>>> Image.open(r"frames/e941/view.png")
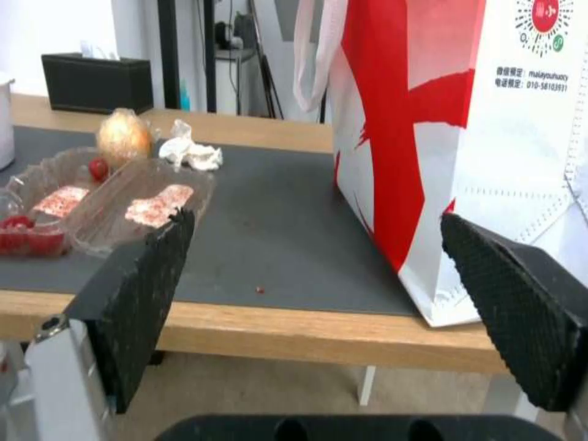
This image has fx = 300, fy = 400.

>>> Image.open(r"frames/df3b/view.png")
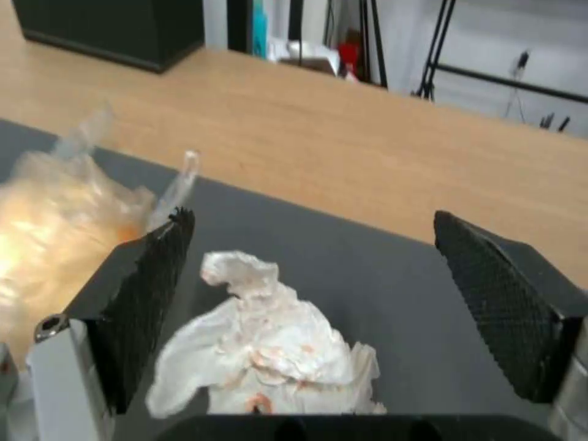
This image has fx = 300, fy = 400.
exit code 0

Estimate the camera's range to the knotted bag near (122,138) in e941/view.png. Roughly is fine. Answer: about 487 millimetres
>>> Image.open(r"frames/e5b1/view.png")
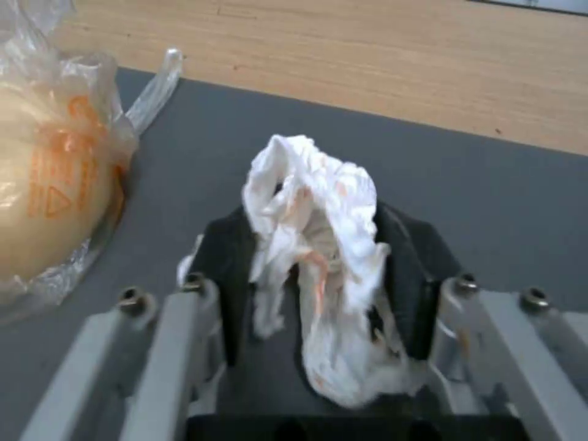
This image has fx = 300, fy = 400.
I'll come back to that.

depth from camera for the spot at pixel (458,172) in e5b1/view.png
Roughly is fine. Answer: about 159 millimetres
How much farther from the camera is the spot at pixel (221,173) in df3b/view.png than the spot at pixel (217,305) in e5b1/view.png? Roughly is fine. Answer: 169 millimetres
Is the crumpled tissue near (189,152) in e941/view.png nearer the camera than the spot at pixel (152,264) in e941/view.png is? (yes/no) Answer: no
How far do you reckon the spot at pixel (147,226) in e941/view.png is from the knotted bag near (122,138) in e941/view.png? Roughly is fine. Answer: about 211 millimetres
